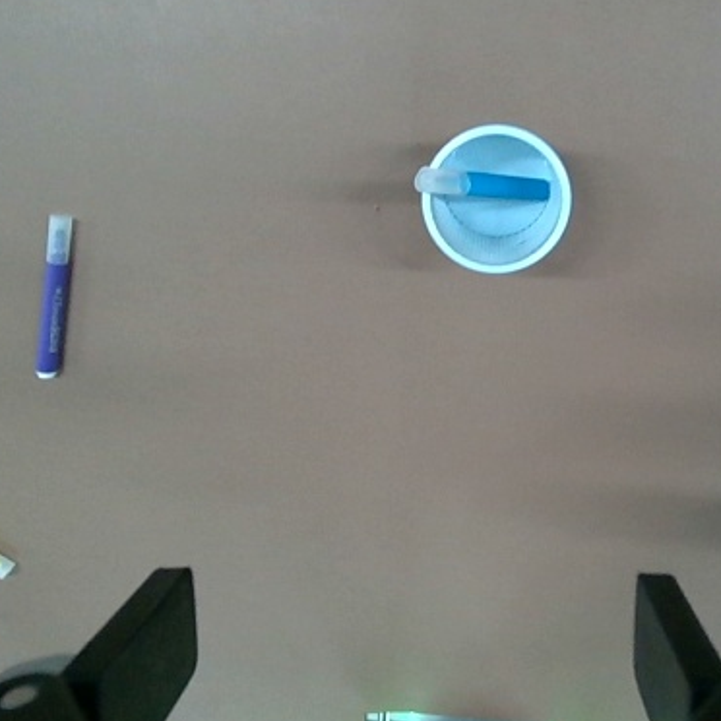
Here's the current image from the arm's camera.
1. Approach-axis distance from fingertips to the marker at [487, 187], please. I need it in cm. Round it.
about 33 cm
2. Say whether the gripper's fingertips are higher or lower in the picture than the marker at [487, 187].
lower
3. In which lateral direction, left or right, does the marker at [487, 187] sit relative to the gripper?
right
